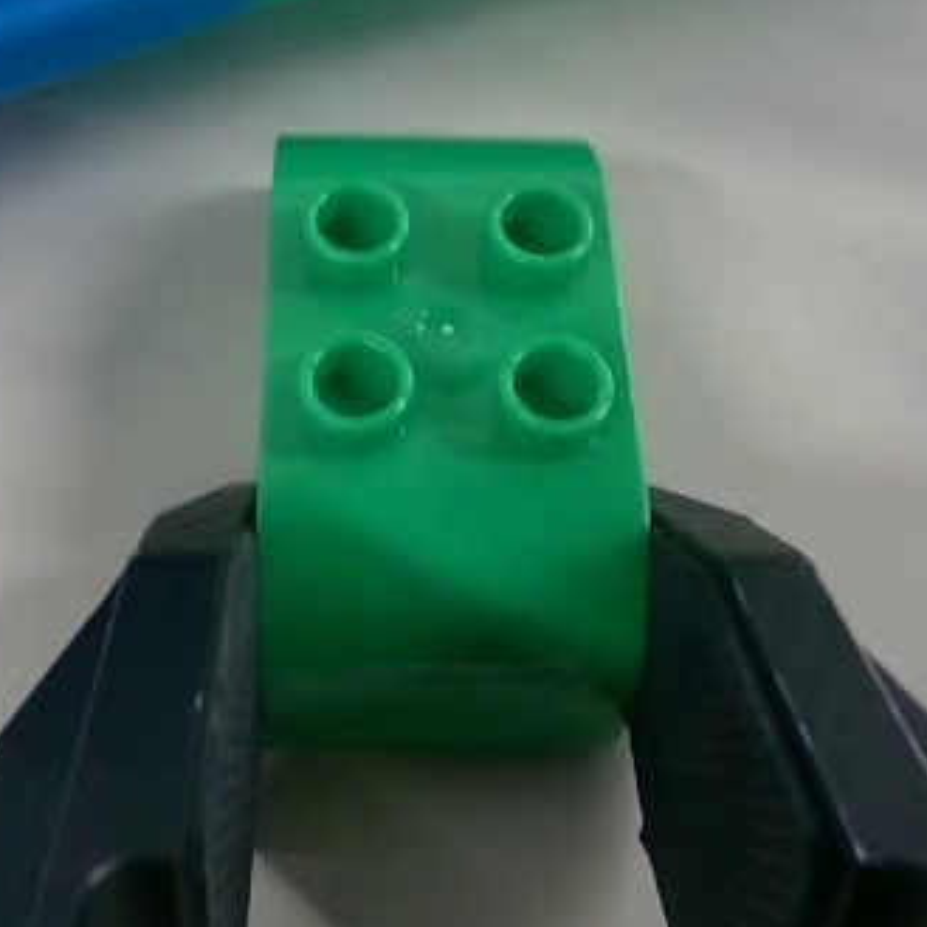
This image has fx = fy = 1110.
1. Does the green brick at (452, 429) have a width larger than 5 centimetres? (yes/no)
no
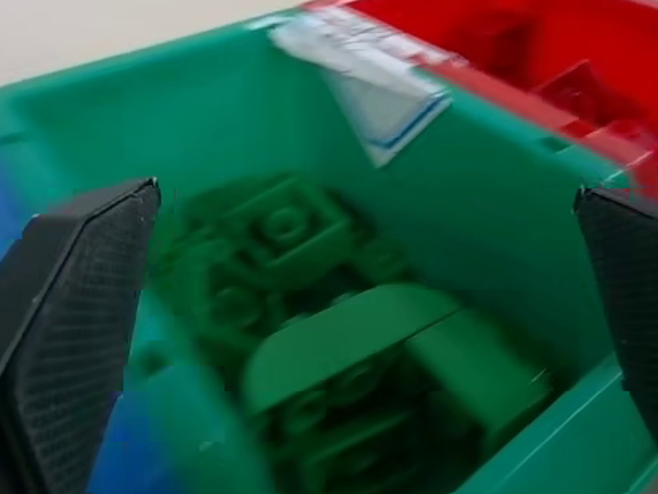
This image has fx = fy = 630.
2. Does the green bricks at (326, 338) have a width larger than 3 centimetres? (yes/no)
yes
